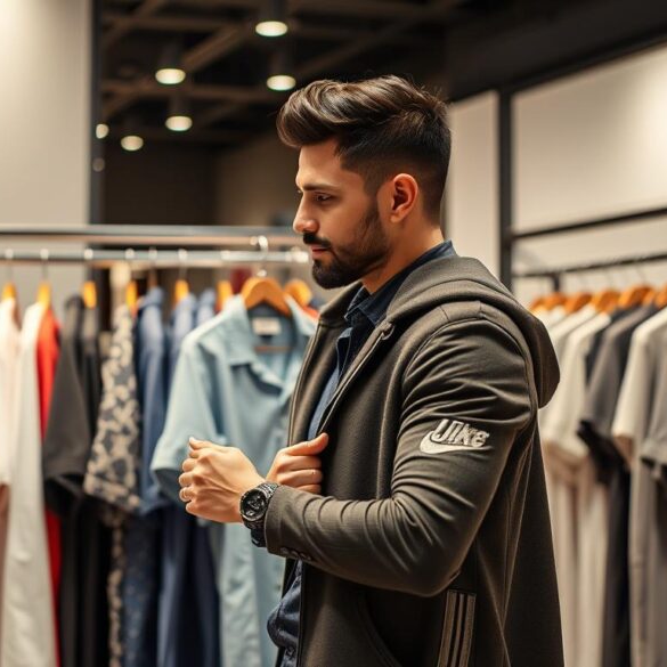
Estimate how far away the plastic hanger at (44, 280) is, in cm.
313.9
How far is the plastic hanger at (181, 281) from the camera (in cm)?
314.3
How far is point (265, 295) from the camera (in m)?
2.941
